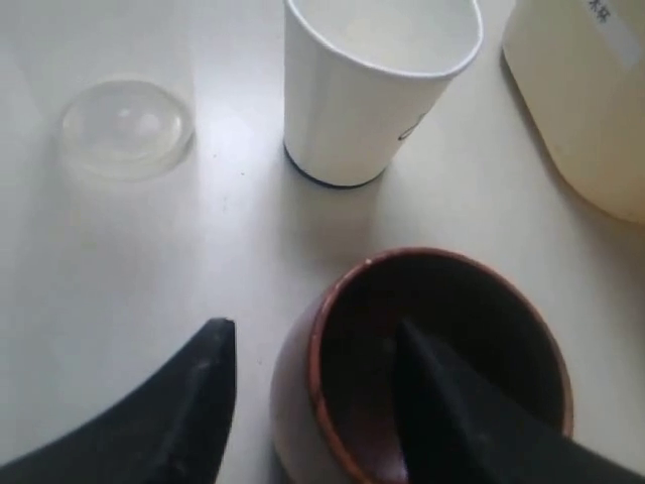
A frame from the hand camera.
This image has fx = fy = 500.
Operator: Up or down in the image to point at the paper cup at (370, 65)?
Robot: up
Operator: Would the gripper have to move left or right to meet the paper cup at (370, 65)?
Robot: right
Operator: Forward gap along the gripper's pointing direction between gripper tips and the paper cup at (370, 65)? Measure in cm. Number only.
Robot: 5.8
